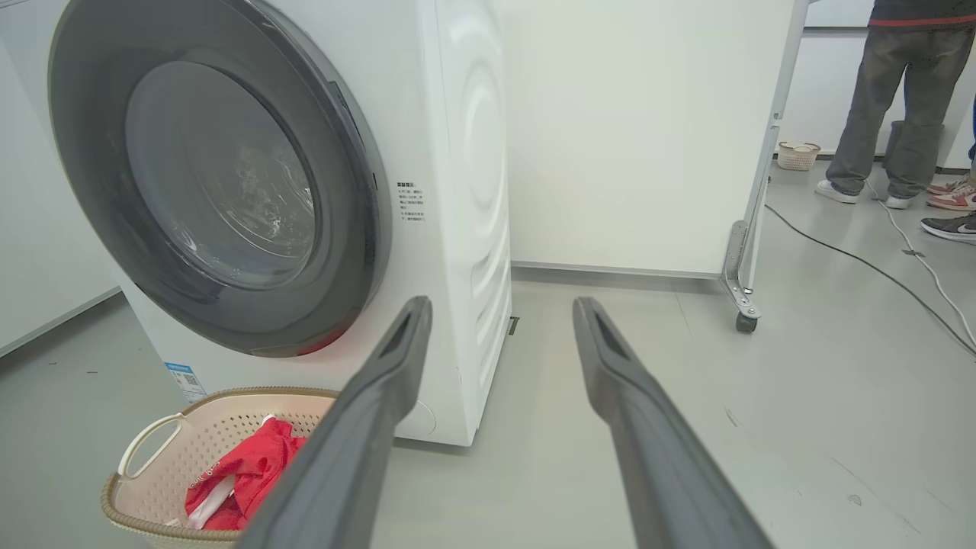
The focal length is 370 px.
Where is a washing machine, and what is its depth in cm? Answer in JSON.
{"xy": [279, 128], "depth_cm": 38.9}
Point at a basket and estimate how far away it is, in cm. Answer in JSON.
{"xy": [143, 494], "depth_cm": 46.3}
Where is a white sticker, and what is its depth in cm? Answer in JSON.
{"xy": [412, 207], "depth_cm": 41.3}
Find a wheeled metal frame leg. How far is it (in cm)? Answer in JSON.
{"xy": [747, 319], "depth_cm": 82.2}
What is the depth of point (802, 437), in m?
0.596
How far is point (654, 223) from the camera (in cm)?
89.9
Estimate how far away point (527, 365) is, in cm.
80.0
